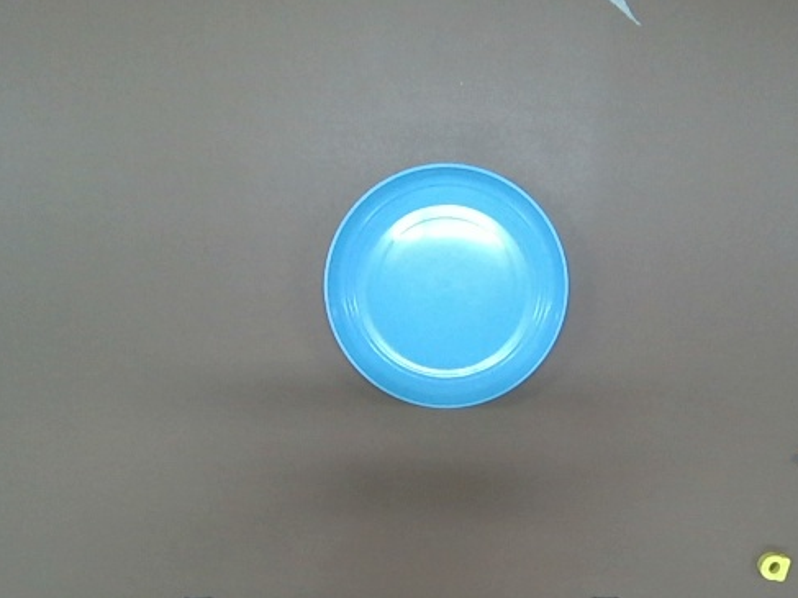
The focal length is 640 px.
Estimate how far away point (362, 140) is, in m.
0.52
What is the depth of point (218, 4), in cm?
49.7
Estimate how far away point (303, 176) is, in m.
0.52
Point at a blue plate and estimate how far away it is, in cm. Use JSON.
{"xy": [444, 282], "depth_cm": 53.1}
